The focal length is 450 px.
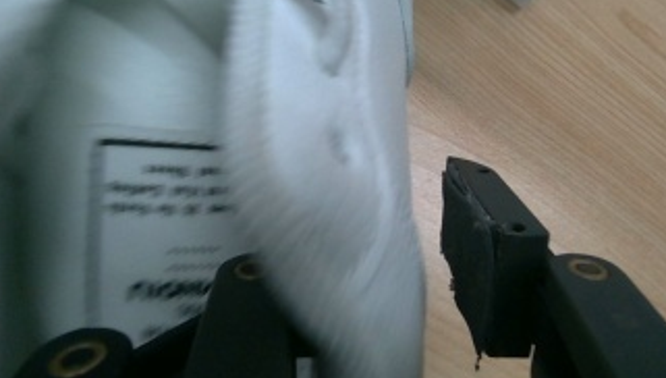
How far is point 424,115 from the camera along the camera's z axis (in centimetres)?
16.9

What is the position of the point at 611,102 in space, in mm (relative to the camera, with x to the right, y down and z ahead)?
(116, -36, 180)

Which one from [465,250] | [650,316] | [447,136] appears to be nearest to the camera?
[650,316]

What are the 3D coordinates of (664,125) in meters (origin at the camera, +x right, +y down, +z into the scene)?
(0.140, -0.027, 0.182)

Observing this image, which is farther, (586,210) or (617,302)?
(586,210)

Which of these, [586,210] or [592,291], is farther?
[586,210]

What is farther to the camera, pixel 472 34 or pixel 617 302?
pixel 472 34

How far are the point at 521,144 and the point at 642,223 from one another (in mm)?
59

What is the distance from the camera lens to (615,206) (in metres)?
0.174

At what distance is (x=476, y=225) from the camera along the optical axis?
3.13 inches

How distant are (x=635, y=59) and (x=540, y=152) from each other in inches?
2.55

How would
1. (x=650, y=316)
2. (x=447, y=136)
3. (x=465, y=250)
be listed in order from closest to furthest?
(x=650, y=316)
(x=465, y=250)
(x=447, y=136)

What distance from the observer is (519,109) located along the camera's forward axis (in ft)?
0.572

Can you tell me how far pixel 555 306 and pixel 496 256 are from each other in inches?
0.44

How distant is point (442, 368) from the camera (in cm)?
15.8

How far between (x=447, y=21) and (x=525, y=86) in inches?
1.61

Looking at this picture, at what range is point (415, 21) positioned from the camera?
0.570ft

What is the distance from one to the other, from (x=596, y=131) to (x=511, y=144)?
0.039 metres

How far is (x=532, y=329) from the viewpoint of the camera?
0.075 metres

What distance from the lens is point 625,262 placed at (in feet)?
0.562

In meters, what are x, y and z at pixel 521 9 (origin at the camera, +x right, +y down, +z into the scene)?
(0.079, -0.075, 0.180)

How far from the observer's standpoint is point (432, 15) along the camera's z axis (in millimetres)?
175

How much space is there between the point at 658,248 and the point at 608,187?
0.101ft
